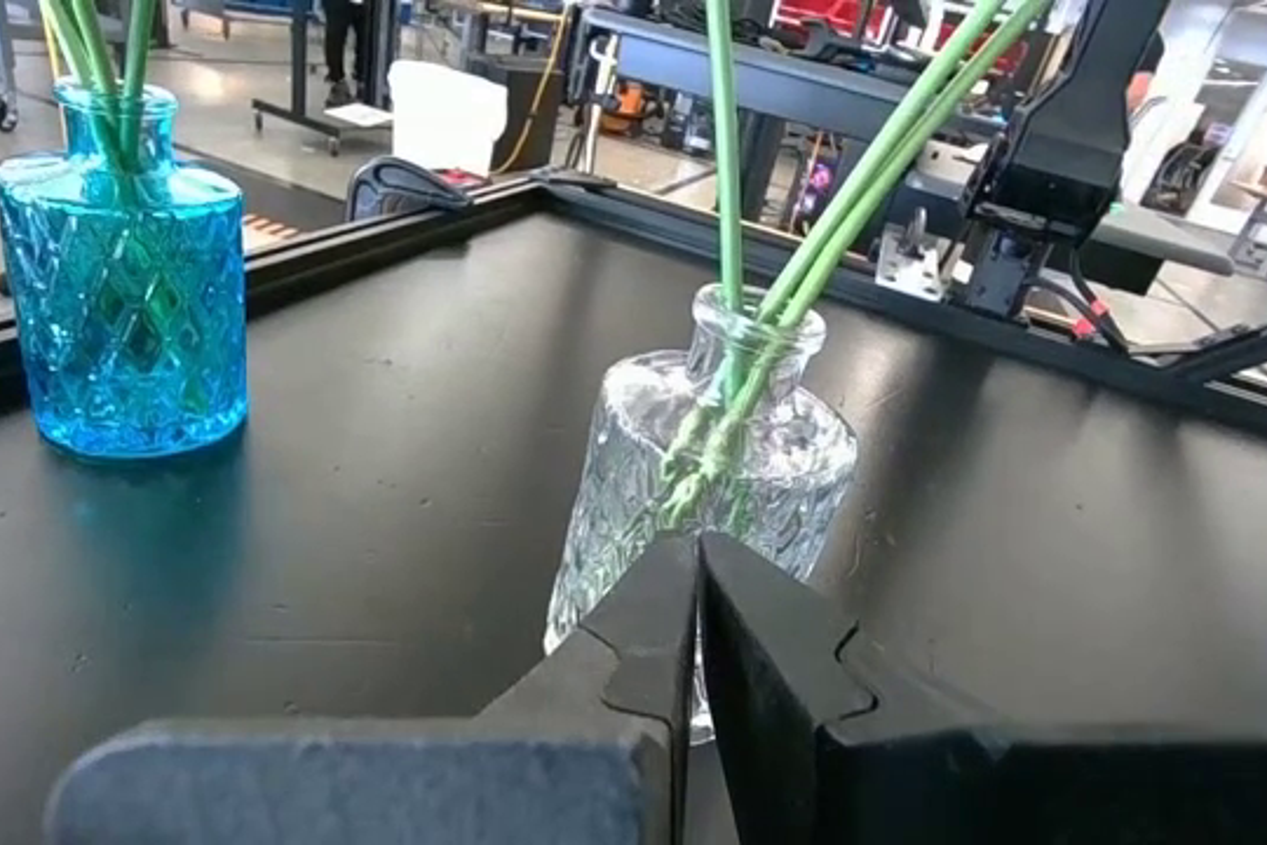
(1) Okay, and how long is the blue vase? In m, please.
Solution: 0.105 metres
